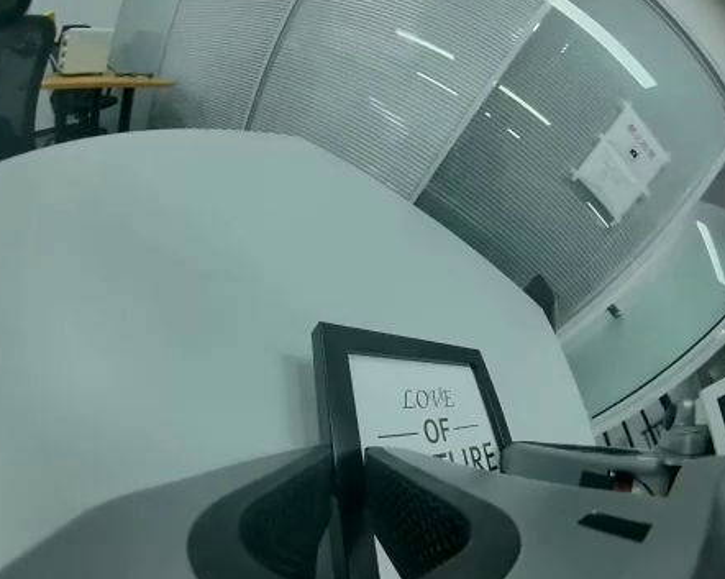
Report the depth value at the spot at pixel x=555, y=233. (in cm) 110 cm
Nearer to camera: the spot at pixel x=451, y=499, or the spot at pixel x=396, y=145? The spot at pixel x=451, y=499
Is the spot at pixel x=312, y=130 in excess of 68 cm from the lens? Yes
